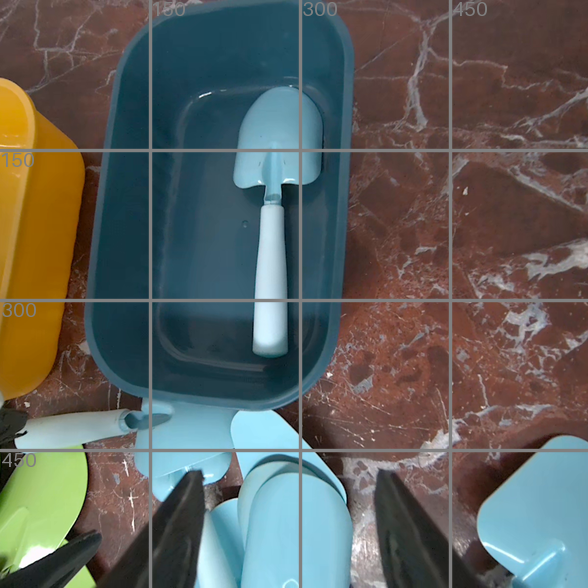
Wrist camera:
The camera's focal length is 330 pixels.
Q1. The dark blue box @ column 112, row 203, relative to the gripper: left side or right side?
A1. left

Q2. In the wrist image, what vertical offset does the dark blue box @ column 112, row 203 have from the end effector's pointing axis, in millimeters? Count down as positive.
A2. -39

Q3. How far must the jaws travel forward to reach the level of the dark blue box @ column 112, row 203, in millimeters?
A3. 168

